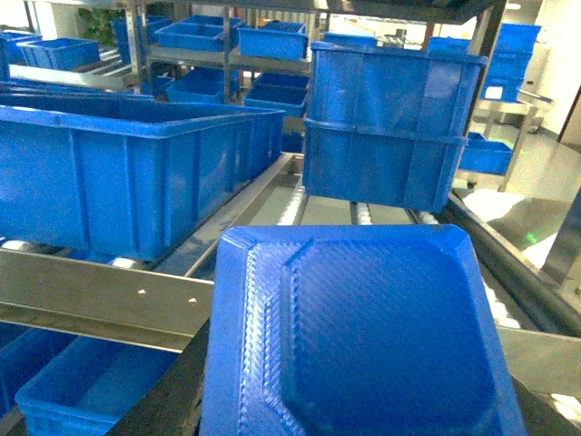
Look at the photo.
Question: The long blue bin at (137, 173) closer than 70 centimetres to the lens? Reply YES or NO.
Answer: YES

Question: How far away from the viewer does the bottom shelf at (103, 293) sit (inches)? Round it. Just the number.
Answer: 16

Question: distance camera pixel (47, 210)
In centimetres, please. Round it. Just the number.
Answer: 45

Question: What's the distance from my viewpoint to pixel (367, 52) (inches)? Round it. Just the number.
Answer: 29

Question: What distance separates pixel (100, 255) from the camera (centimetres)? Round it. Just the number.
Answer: 47

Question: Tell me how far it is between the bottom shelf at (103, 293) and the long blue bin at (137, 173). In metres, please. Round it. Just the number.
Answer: 0.14

